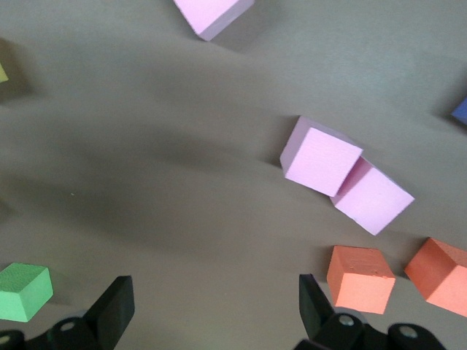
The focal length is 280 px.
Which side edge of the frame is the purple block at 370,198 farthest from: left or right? Left.
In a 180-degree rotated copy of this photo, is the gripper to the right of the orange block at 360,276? Yes.
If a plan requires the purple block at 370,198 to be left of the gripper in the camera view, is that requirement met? No.
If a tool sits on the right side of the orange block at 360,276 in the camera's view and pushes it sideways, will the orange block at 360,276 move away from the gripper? No.
